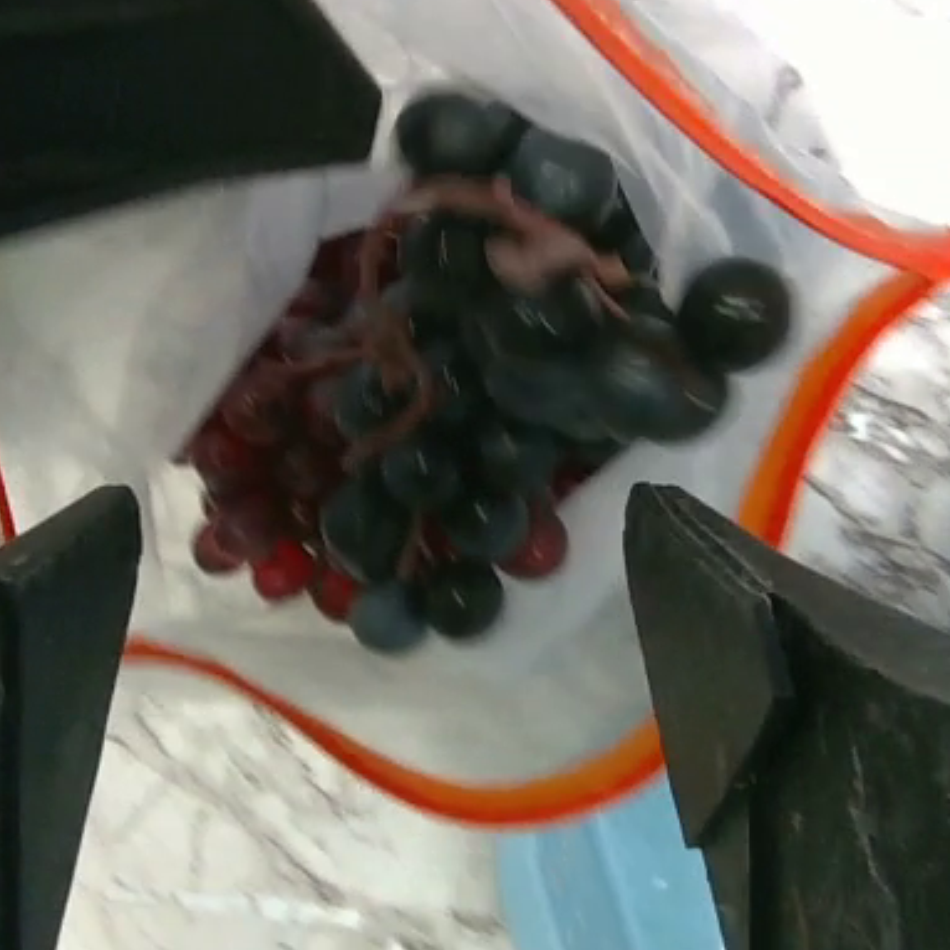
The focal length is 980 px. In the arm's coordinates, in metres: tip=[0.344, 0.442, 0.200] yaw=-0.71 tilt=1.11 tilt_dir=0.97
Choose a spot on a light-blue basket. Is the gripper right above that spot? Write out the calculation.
Light-blue basket: pixel (606, 896)
Spot straight below the gripper: (508, 551)
Gap right in the image ≈ 0.027 m
Gap up in the image ≈ -0.106 m
Image right, in the arm's axes = (cos(yaw), sin(yaw)) = (cos(-0.71), sin(-0.71)) = (0.758, -0.652)
Image up, in the arm's axes = (-sin(yaw), cos(yaw)) = (0.652, 0.758)
Move = gap right * image right + gap up * image up = 0.027 * (0.758, -0.652) + (-0.106) * (0.652, 0.758) = (-0.049, -0.098) m
New position = tip + move = (0.344, 0.442) + (-0.049, -0.098) = (0.295, 0.344) m
Distance to move = sqrt((-0.049)^2 + (-0.098)^2) = 0.110 m
Lined up (within 0.02 m)? 0.110 >= 0.02, so no
